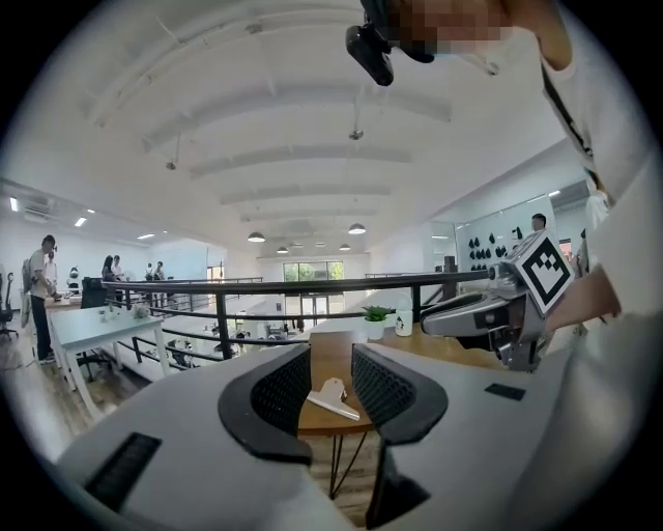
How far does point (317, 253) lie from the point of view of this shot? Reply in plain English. 6.64 m or so.
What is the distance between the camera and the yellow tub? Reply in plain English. No yellow tub in view, so I can't say.
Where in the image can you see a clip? (334, 399)
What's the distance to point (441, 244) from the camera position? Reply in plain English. 4.09 m from the camera.
